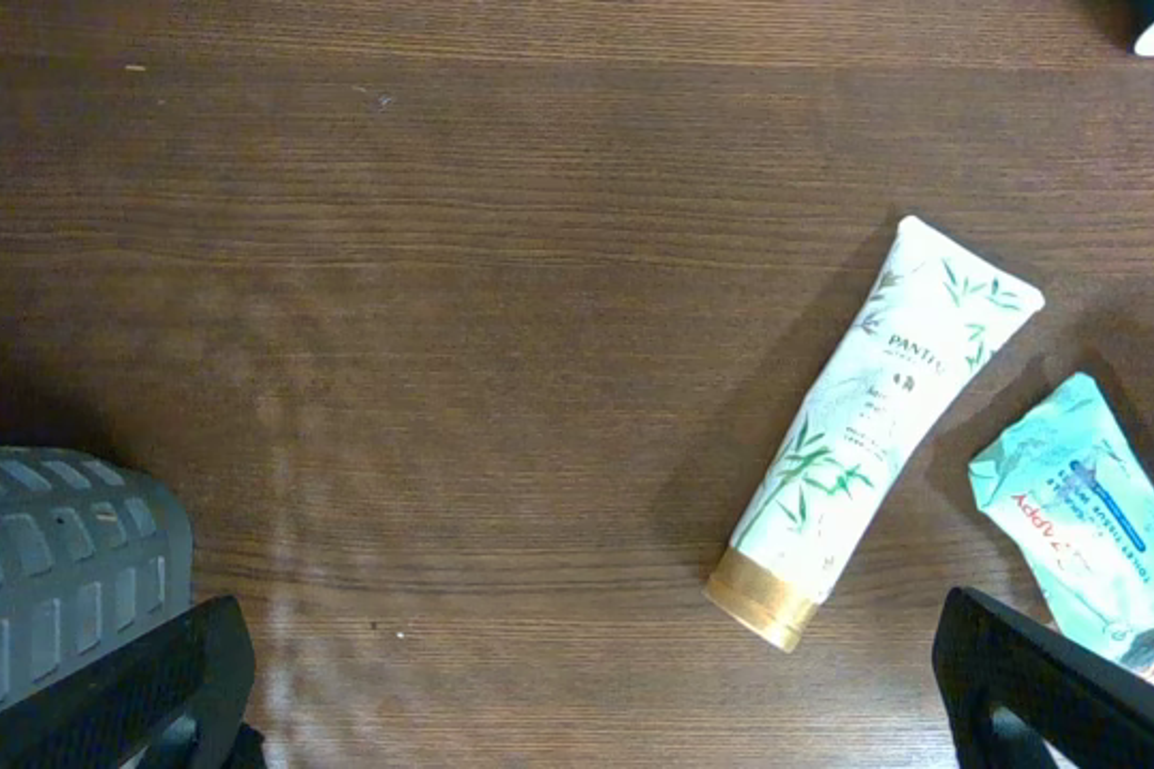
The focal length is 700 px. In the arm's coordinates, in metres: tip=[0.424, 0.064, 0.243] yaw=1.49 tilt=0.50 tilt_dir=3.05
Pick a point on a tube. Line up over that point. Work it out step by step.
Tube: at (945, 310)
Where the gripper would land: (595, 475)
Offset right in the image ≈ 0.166 m
Offset up in the image ≈ 0.081 m
Image right, in the arm's axes = (cos(yaw), sin(yaw)) = (cos(1.49), sin(1.49)) = (0.081, 0.997)
Image up, in the arm's axes = (-sin(yaw), cos(yaw)) = (-0.997, 0.081)
Move = offset right · image right + offset up · image up = 0.166 · (0.081, 0.997) + 0.081 · (-0.997, 0.081) = (-0.067, 0.172) m
New position = tip + move = (0.424, 0.064) + (-0.067, 0.172) = (0.357, 0.236) m
Distance to move = √((-0.067)² + 0.172²) = 0.185 m
Already lined up (within 0.02 m)? 0.185 ≥ 0.02, so no
